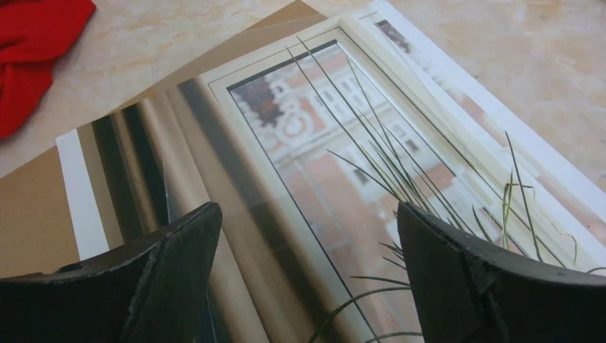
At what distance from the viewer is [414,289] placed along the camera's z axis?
0.418ft

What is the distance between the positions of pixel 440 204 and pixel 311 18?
0.197m

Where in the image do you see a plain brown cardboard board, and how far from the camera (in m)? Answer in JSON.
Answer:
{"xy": [28, 215], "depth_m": 0.203}

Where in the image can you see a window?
(321,143)

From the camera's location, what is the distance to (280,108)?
23.1 centimetres

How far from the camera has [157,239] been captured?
0.098m

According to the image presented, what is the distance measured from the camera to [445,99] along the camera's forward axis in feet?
0.762

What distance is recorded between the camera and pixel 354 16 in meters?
0.278

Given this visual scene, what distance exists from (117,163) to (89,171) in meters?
0.020

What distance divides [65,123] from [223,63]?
132 mm

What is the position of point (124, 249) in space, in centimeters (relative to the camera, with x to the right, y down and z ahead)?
(-5.5, 2.3, 9.1)

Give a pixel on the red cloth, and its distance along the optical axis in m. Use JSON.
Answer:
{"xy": [28, 50], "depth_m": 0.234}

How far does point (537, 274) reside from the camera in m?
0.068

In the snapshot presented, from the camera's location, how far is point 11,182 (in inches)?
8.45

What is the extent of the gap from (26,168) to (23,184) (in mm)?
12

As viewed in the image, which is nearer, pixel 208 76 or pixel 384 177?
pixel 384 177

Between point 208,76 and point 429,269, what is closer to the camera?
point 429,269

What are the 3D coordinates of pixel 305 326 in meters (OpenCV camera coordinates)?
(-0.001, 0.083, 0.165)

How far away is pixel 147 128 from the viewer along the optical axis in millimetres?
228

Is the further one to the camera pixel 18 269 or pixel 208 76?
pixel 208 76
